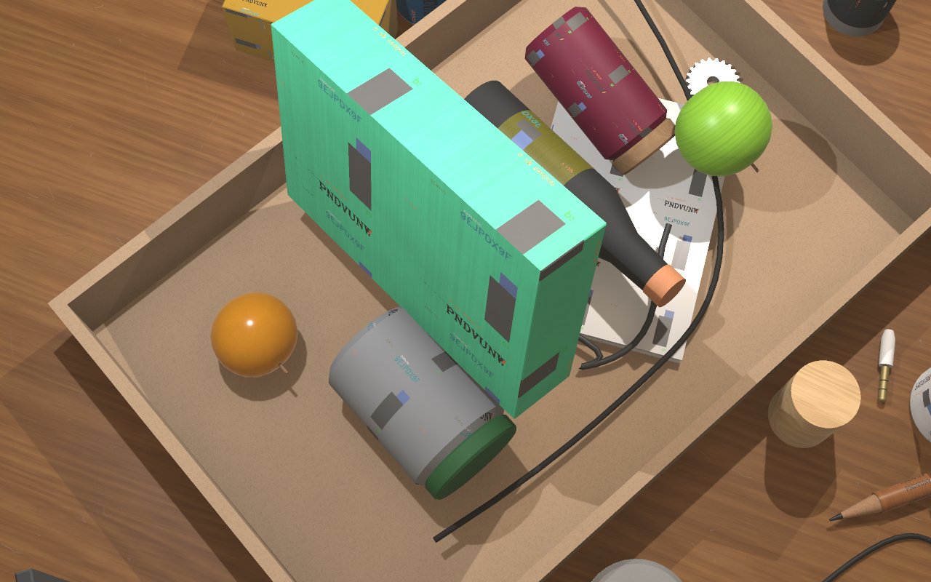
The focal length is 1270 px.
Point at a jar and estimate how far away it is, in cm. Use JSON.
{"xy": [420, 403], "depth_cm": 92.7}
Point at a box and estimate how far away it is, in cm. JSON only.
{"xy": [434, 201], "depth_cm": 82.4}
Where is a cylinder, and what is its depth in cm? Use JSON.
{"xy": [814, 404], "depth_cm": 94.7}
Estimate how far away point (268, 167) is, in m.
1.031
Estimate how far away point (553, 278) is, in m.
0.785
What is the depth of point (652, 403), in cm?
101.9
